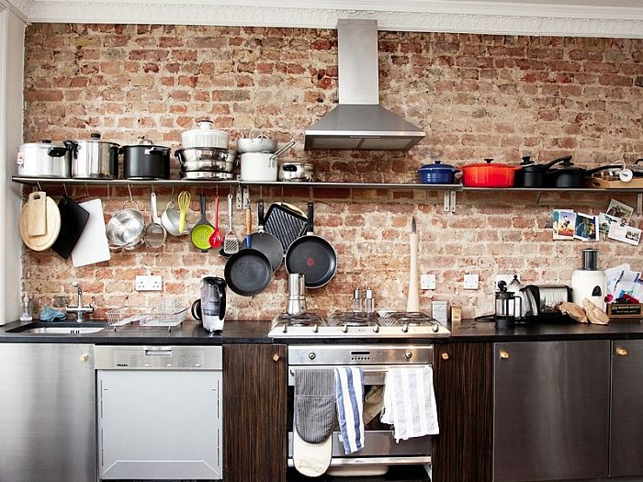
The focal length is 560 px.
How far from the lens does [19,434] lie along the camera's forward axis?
2.84 metres

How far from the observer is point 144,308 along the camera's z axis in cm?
348

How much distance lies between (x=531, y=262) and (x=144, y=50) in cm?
280

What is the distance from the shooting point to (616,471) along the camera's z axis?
9.88 feet

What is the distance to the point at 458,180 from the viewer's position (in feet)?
11.8

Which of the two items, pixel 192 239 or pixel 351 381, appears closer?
pixel 351 381

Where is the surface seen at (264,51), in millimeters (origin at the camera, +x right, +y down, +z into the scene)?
(-360, -1187, 3546)

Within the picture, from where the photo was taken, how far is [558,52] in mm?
3667

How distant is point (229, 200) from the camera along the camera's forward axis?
11.3 feet

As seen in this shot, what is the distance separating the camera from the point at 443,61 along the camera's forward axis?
3611 millimetres

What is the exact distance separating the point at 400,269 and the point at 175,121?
1687 millimetres

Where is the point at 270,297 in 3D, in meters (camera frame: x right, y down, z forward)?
(-0.32, 0.36, 3.50)

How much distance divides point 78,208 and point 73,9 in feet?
3.99

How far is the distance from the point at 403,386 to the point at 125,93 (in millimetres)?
2428

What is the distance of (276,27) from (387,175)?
1.16 metres

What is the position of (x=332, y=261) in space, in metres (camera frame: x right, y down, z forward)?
(0.07, 0.13, 3.47)

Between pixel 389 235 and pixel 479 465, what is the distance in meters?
1.43

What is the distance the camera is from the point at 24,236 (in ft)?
10.9

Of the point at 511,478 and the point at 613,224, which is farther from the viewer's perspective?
the point at 613,224

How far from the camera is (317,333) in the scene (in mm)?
2886

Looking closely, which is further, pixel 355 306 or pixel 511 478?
pixel 355 306
